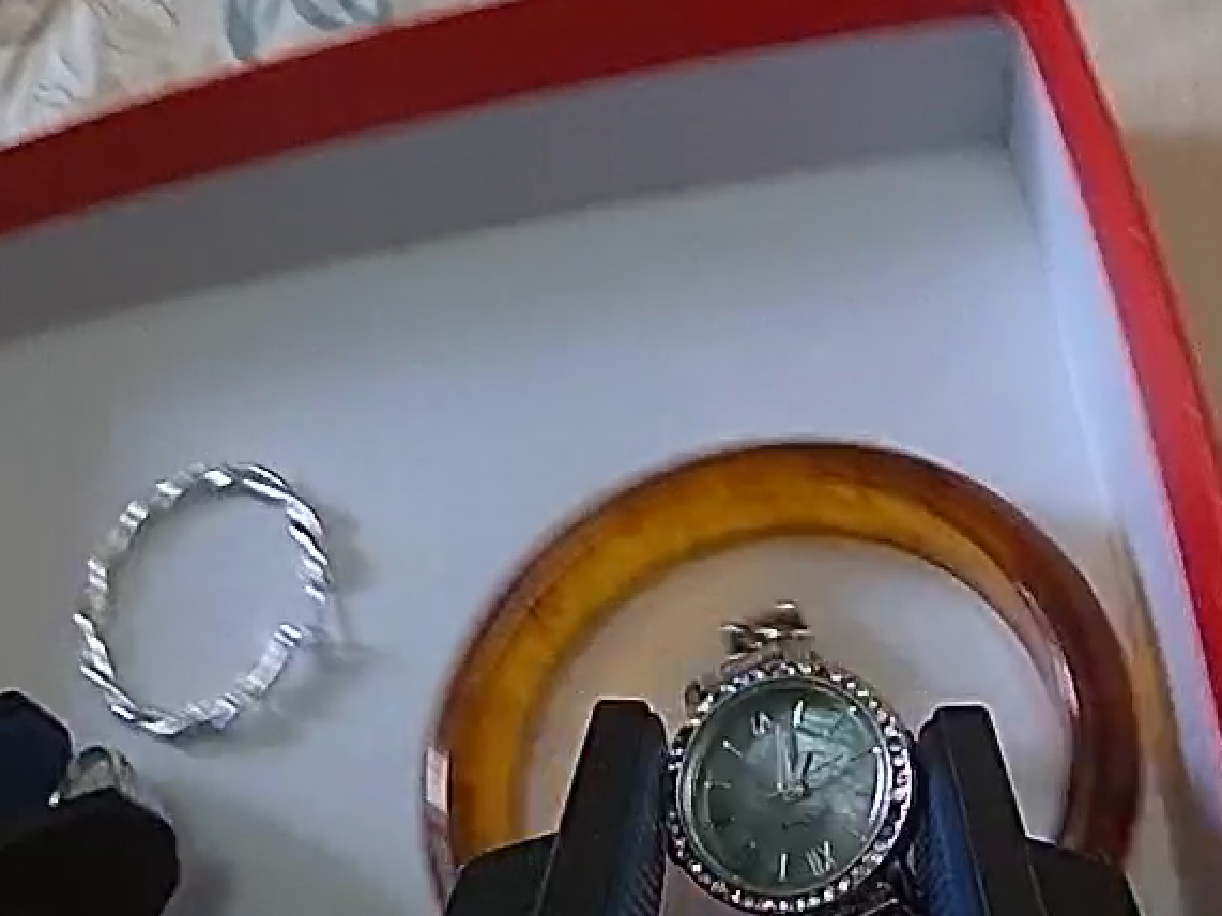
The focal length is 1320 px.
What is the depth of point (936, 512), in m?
0.147
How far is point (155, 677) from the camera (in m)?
0.161
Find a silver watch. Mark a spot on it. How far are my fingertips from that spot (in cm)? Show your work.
Where the fingertips would meet: pixel (800, 768), depth ≈ 12.9 cm
Silver watch: pixel (797, 805), depth ≈ 11.3 cm
Forward = object depth − fingertip depth = 11.3 − 12.9 = -1.6 cm
Right of the fingertips ≈ 0.0 cm
Down from the fingertips ≈ -0.1 cm
Total distance = √(forward² + right² + down²) = √((-1.6)² + 0.0² + (-0.1)²) = 1.6 cm
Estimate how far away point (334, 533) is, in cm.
16.9
